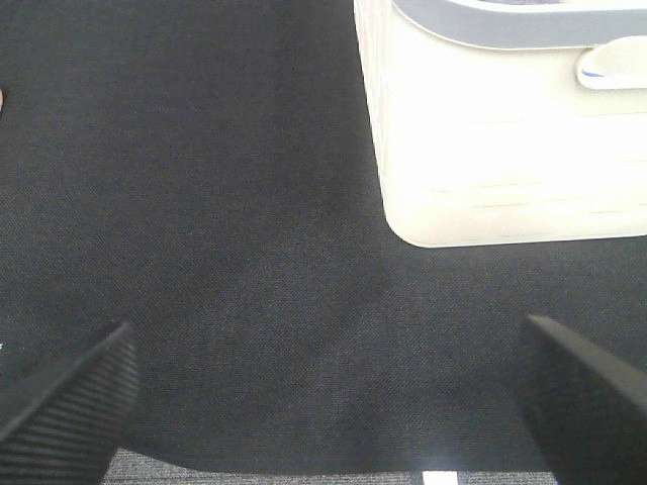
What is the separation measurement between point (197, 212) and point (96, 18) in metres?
0.283

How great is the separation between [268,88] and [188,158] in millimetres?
108

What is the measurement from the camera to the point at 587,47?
0.213m

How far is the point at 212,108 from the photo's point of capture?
46.5 cm

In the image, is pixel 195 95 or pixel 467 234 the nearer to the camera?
pixel 467 234

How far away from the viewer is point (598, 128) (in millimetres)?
260

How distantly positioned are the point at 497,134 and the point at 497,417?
17.7 cm

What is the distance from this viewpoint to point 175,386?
326 millimetres

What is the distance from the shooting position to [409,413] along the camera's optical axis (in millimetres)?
319

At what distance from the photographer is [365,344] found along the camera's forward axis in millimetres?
343

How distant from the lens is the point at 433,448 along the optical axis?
1.011 ft

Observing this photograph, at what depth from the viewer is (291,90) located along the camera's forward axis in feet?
1.573

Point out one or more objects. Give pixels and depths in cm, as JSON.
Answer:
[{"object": "white basket", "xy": [484, 151], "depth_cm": 27.6}]

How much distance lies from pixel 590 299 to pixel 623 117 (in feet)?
0.517

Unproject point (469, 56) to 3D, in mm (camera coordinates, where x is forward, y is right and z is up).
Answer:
(218, 63, 73)

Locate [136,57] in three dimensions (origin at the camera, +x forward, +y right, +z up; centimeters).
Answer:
(50.4, -18.4, 16.6)

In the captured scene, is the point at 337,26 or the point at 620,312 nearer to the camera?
the point at 620,312

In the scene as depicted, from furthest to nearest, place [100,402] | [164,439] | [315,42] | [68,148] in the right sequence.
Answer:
[315,42], [68,148], [164,439], [100,402]
